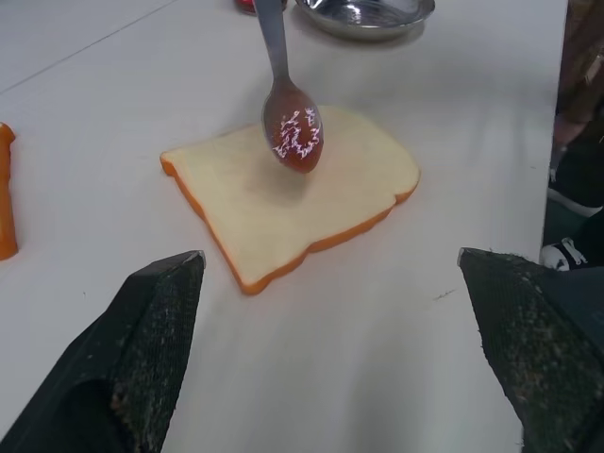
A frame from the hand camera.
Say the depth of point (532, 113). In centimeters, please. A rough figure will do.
It's about 30 centimeters away.
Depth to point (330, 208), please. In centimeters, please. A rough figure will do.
I'd estimate 21 centimeters.
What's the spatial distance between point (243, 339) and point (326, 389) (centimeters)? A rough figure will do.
roughly 4 centimeters
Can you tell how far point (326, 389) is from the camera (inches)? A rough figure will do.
Point (326, 389) sits about 6 inches away.
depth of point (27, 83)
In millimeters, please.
Roughly 294 millimeters.
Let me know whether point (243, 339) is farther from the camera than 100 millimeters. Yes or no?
Yes.
